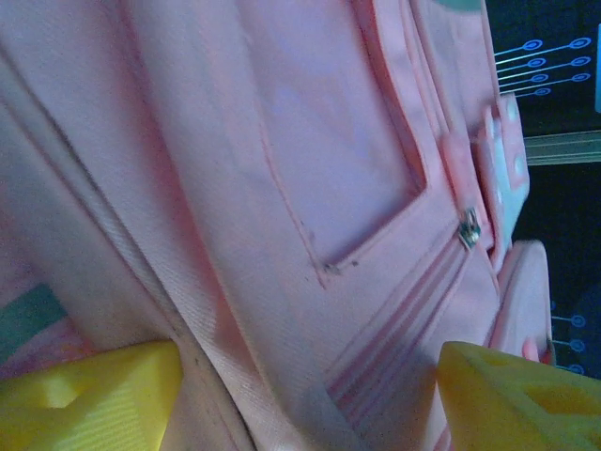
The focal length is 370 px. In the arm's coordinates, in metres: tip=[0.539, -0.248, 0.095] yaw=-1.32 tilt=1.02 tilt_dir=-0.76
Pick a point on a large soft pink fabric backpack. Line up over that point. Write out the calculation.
Large soft pink fabric backpack: at (278, 187)
Going straight down, the gripper lands at: (305, 359)
Gap right in the image ≈ -0.014 m
Gap up in the image ≈ 0.042 m
Image right, in the arm's axes = (cos(yaw), sin(yaw)) = (cos(-1.32), sin(-1.32)) = (0.248, -0.969)
Image up, in the arm's axes = (-sin(yaw), cos(yaw)) = (0.969, 0.248)
Move = gap right × image right + gap up × image up = -0.014 × (0.248, -0.969) + 0.042 × (0.969, 0.248) = (0.037, 0.024) m
Target = tip + move = (0.539, -0.248) + (0.037, 0.024) = (0.576, -0.224) m
Length of the move = √(0.037² + 0.024²) = 0.044 m
Lined up before moving (within 0.02 m)? 0.044 ≥ 0.02, so no
